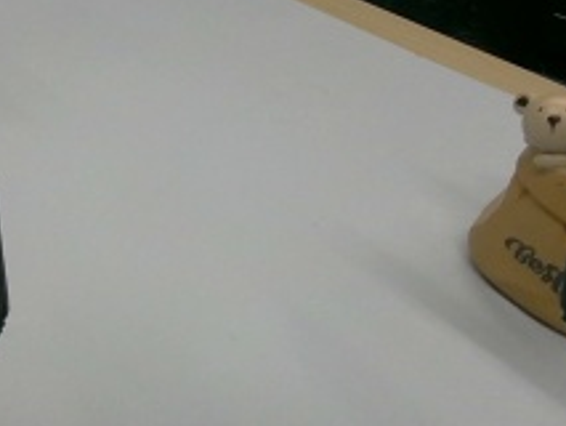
Prompt: the depth at point x=134, y=216?
Response: Around 306 millimetres

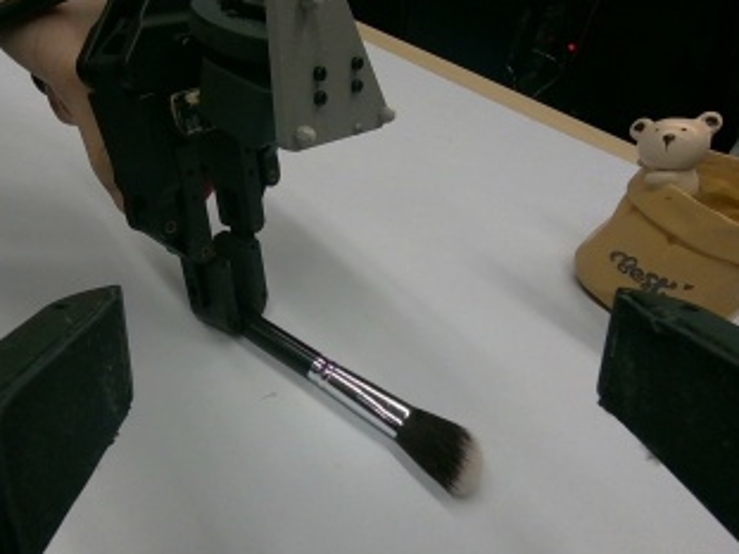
Prompt: the depth at point x=395, y=374?
Response: Around 240 millimetres

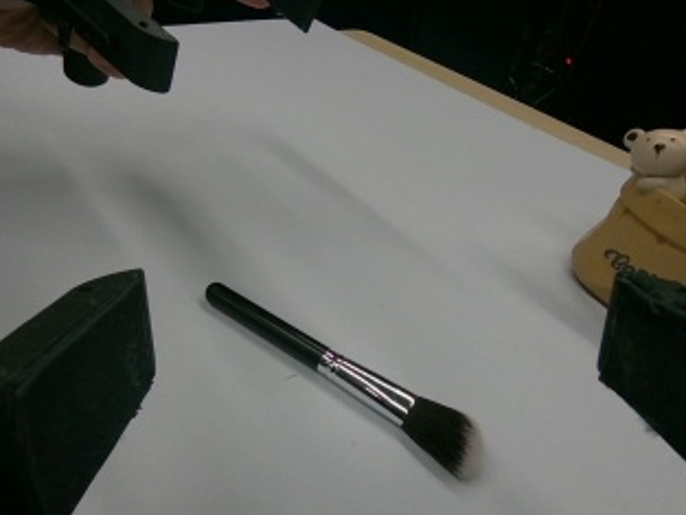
Prompt: the depth at point x=327, y=178?
Response: Around 364 millimetres

